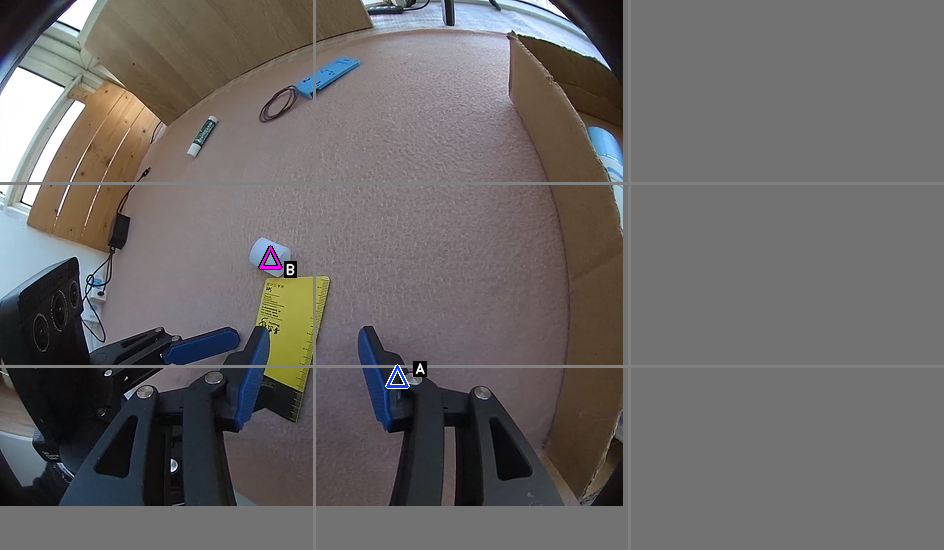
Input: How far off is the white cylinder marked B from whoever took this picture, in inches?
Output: 6.4 in.
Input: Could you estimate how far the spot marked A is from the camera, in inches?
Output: 3.1 in.
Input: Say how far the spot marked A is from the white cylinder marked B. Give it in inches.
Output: 4.5 in.
